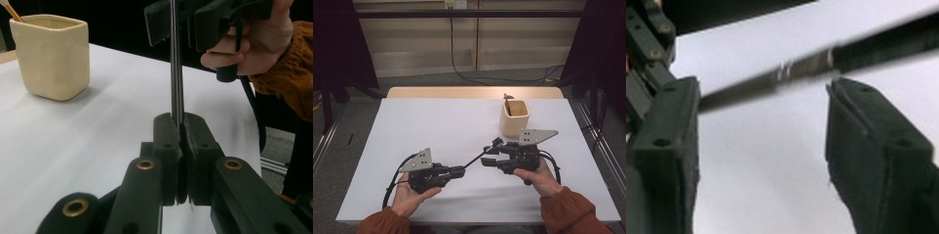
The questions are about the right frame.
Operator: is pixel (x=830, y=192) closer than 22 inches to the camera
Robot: Yes.
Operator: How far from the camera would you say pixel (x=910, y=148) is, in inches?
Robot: From the lens, pixel (x=910, y=148) is about 2.9 inches away.
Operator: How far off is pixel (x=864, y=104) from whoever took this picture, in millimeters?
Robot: Pixel (x=864, y=104) sits 92 millimeters from the camera.
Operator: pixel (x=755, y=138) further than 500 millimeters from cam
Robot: No.
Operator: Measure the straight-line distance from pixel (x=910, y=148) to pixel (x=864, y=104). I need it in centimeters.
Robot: Between pixel (x=910, y=148) and pixel (x=864, y=104), the distance is 2.0 centimeters.
